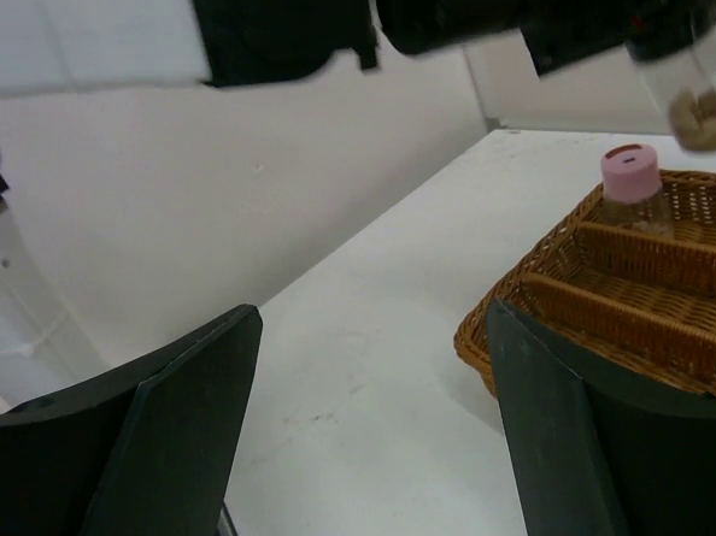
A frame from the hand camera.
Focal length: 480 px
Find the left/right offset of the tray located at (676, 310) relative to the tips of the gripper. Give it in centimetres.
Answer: 26 centimetres to the right
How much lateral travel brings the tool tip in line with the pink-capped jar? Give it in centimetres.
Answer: 23 centimetres to the right
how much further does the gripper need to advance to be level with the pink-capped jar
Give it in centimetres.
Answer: 22 centimetres
